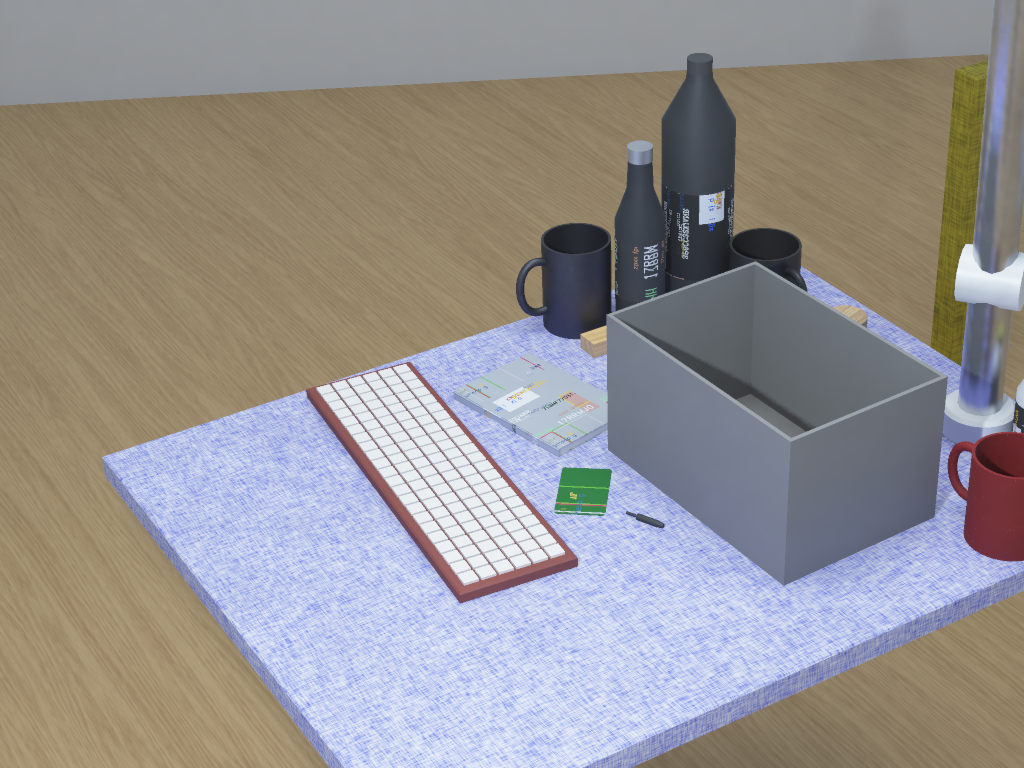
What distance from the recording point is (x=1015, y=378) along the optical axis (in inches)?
154.43

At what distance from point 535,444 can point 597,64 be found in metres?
3.234

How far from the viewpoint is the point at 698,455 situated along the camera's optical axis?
6.616 ft

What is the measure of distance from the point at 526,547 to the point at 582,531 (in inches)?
3.03

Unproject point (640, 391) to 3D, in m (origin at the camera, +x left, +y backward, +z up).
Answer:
(-0.134, -2.075, -0.008)

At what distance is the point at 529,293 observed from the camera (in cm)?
428.4

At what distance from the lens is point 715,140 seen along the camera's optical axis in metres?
2.317

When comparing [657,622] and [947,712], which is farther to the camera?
[947,712]

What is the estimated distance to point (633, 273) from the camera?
235.0cm

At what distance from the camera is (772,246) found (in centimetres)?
241.3

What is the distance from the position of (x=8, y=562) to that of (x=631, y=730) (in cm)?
199.5

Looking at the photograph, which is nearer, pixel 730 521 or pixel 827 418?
pixel 730 521

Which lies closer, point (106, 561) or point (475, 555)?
point (475, 555)

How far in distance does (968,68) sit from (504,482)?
5.523 ft

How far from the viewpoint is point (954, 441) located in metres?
2.156

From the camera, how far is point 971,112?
3431 mm

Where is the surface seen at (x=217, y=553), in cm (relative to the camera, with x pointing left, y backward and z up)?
(30.2, -203.5, -17.4)
